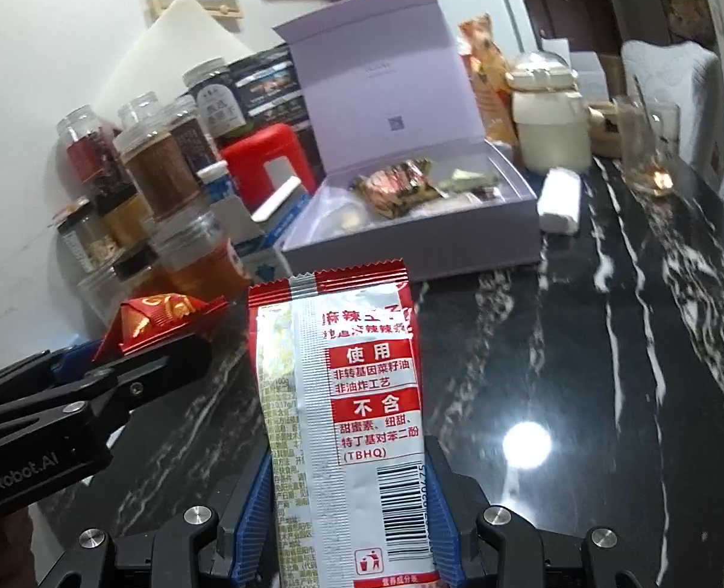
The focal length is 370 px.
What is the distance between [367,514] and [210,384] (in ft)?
0.798

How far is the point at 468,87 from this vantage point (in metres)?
0.422

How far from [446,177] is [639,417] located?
388 millimetres

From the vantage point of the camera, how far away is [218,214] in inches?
12.46

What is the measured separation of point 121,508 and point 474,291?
0.326 meters

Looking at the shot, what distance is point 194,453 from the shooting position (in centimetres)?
23.2

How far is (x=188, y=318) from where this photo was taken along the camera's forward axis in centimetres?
14.7

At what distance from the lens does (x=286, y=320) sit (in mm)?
123

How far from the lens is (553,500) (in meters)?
0.137

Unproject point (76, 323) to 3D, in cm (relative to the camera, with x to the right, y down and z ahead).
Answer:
(-37.2, 2.4, 38.0)

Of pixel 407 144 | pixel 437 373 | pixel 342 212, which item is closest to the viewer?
pixel 437 373

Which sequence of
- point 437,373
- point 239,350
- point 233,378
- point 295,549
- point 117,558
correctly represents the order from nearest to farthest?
1. point 117,558
2. point 295,549
3. point 437,373
4. point 233,378
5. point 239,350

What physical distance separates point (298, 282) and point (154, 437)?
0.232 metres

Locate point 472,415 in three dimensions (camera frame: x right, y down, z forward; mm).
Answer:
(63, 67, 194)

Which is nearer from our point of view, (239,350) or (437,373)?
(437,373)

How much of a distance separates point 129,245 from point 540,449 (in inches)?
19.38

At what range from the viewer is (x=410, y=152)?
0.463m

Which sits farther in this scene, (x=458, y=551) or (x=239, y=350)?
(x=239, y=350)

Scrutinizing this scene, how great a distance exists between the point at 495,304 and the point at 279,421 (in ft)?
0.671

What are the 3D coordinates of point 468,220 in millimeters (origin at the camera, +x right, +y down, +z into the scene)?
(83, -59, 281)

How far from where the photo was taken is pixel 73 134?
34.2 cm

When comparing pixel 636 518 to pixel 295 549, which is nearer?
pixel 295 549

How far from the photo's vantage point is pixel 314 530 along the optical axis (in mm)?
90
